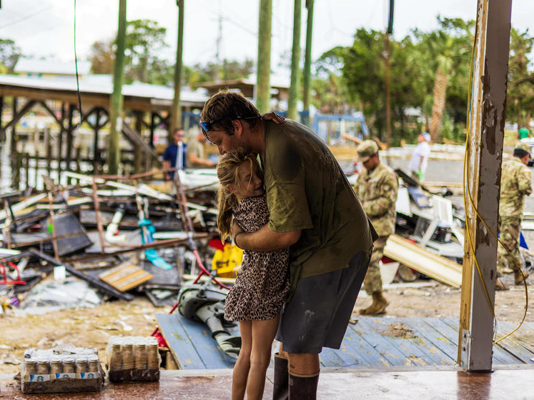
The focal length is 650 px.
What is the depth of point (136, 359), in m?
3.801
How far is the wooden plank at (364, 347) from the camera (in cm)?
462.1
